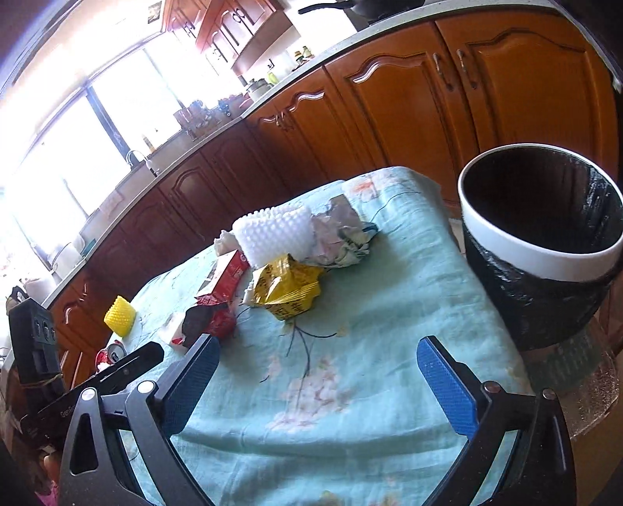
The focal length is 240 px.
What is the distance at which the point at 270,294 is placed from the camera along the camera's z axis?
0.208 metres

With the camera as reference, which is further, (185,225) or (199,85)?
(199,85)

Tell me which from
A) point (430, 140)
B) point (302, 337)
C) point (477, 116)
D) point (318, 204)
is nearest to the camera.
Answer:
point (302, 337)

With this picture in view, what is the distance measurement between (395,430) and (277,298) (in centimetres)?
13.9

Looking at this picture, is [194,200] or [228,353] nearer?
[228,353]

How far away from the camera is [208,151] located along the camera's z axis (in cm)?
123.6

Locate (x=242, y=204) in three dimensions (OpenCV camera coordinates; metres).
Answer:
(-0.474, -0.404, 1.472)

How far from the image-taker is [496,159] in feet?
0.681

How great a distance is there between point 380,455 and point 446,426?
0.135ft

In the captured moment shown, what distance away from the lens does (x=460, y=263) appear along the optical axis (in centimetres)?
16.8

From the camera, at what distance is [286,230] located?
22.3 cm

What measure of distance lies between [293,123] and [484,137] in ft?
2.781

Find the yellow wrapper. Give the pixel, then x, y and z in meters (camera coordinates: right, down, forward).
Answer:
(288, 290), at (-0.023, 0.019, 0.199)

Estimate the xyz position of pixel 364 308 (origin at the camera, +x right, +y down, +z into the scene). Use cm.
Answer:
(3.9, 3.3, 18.6)

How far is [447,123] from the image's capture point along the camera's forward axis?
20.27 inches

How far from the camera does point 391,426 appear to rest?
0.112 metres

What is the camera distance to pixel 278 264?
0.208 meters

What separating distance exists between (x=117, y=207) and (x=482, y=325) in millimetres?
2047
